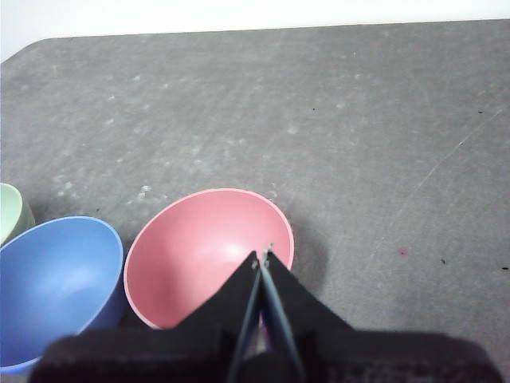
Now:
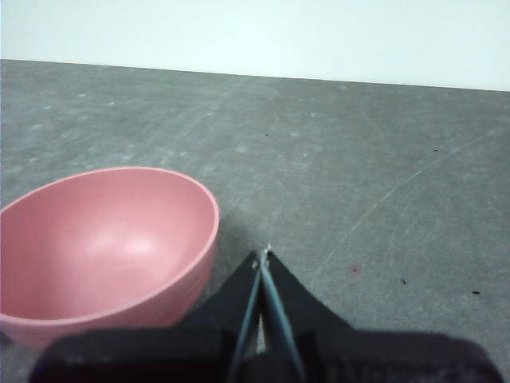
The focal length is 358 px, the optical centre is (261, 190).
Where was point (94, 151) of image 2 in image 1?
[166, 146]
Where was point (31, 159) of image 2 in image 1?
[118, 160]
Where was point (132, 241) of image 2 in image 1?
[222, 241]
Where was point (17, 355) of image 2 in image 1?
hidden
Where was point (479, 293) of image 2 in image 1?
[508, 268]
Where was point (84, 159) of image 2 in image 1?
[161, 155]
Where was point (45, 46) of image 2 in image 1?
[87, 22]
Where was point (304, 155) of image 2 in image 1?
[351, 131]
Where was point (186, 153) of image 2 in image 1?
[244, 140]
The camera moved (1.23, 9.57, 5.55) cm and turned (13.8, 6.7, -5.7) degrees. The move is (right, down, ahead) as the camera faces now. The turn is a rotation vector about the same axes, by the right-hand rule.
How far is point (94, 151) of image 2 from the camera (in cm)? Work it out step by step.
Match in image 1: (166, 146)
Lens distortion: small
Corrected for the turn = (166, 146) rotated by (-13.8, -6.7, 5.7) degrees = (121, 221)
Parallax in y = 221 - 151 = 70 px
Pixels from centre = 221 - 190 = 31 px
Depth = (focal length * move down - pixels from centre * move ahead) / parallax = (358 * 9.57 - 31 * 5.55) / 70 = (3426.06 - 172.05) / 70 = 3254.01 / 70 = 46.5 cm
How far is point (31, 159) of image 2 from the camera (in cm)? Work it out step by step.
Match in image 1: (118, 160)
Lens distortion: small
Corrected for the turn = (118, 160) rotated by (-13.8, -6.7, 5.7) degrees = (66, 230)
Parallax in y = 230 - 159 = 71 px
Pixels from centre = 230 - 190 = 40 px
Depth = (focal length * move down - pixels from centre * move ahead) / parallax = (358 * 9.57 - 40 * 5.55) / 71 = (3426.06 - 222) / 71 = 3204.06 / 71 = 45.1 cm
